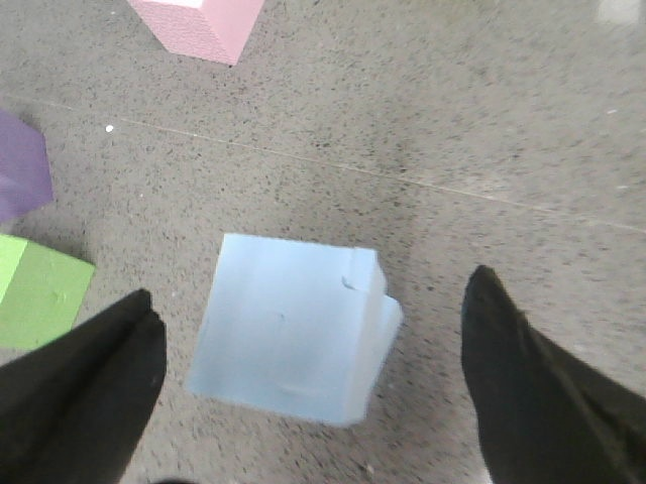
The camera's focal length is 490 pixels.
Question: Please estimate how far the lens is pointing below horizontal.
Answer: 69°.

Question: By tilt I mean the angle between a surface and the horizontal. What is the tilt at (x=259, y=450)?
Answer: 0°.

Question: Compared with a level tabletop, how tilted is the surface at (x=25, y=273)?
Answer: 89°.

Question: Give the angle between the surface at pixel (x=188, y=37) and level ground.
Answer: 88°.

